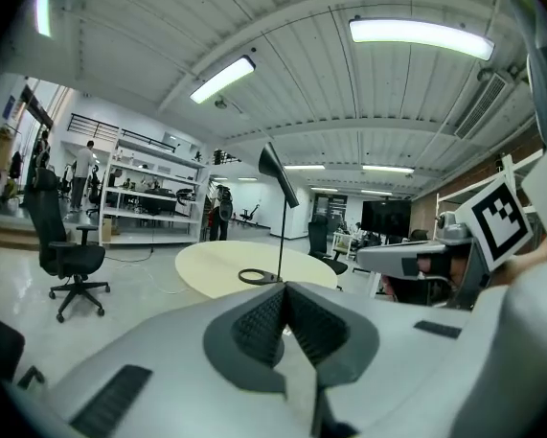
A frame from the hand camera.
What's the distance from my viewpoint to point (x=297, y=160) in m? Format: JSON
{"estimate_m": 4.57}
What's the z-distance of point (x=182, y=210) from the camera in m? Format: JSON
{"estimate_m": 4.79}
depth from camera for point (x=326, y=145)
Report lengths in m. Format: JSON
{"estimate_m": 3.20}
